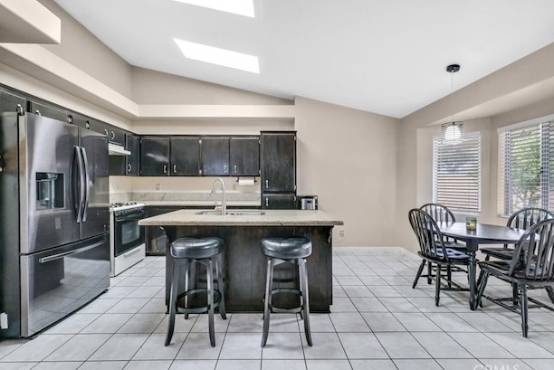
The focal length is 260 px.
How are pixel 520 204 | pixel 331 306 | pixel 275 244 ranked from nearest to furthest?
pixel 275 244 < pixel 331 306 < pixel 520 204

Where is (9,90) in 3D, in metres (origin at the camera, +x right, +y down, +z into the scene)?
(-2.65, -0.93, 2.50)

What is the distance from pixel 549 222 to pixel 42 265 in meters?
4.26

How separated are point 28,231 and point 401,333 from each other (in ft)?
10.6

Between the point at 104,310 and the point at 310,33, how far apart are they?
3575 millimetres

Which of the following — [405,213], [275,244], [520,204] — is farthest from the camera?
[405,213]

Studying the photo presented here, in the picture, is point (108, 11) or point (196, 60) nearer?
point (108, 11)

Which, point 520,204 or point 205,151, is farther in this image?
point 205,151

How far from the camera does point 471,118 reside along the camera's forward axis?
3834 millimetres

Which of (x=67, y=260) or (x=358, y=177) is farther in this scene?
(x=358, y=177)

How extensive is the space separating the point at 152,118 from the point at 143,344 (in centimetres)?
390

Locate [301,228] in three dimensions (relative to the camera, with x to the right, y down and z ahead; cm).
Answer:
(24, 42, 250)

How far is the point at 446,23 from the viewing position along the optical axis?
2.23 meters

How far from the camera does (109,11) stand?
3076mm

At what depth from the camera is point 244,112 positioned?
15.4 ft

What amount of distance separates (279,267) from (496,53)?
9.75 ft

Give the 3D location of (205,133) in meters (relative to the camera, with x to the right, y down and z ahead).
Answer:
(-1.42, -1.02, 5.02)

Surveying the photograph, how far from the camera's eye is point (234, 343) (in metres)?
2.06

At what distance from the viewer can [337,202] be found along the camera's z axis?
479 centimetres

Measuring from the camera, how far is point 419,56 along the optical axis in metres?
2.77

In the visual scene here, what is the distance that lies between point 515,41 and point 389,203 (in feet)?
9.82

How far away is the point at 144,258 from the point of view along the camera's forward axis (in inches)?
173

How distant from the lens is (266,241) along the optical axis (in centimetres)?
216
